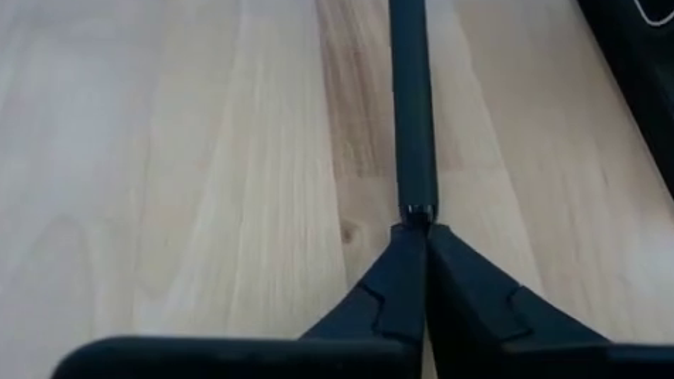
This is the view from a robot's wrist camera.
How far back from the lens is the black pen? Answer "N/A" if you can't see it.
13.3 cm
